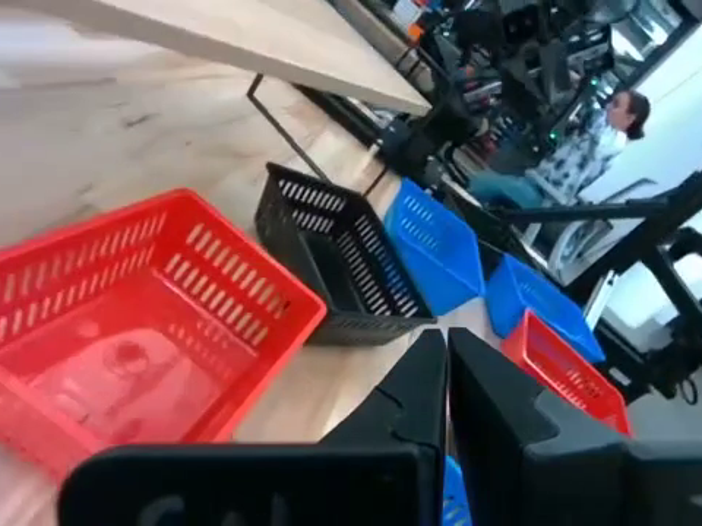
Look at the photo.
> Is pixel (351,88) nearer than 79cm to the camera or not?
Yes
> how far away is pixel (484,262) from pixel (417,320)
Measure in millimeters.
338mm
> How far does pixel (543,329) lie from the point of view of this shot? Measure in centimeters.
53.3cm
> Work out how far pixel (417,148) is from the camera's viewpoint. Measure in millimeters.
739mm
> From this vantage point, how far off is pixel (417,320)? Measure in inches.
14.5in
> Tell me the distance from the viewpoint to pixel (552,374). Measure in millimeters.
549mm
